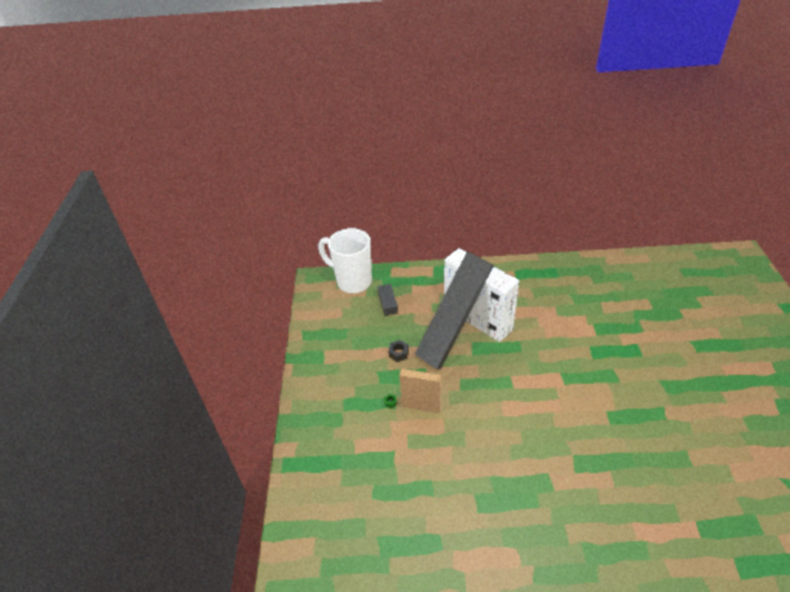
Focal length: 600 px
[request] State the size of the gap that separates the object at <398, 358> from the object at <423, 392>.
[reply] ~0.079 m
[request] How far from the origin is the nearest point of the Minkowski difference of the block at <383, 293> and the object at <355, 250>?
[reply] ~0.025 m
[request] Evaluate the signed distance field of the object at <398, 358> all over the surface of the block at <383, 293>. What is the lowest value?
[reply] ~0.076 m
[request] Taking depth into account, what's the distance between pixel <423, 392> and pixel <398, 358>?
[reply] ~0.114 m
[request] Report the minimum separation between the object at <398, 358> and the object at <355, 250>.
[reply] ~0.155 m
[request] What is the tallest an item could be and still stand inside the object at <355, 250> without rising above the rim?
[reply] ~0.091 m
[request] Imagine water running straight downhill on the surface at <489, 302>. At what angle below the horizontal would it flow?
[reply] ~90°
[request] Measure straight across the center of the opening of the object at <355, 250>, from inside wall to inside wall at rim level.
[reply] ~0.071 m
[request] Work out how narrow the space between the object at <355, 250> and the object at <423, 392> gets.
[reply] ~0.261 m
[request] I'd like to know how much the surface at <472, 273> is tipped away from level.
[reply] ~47°
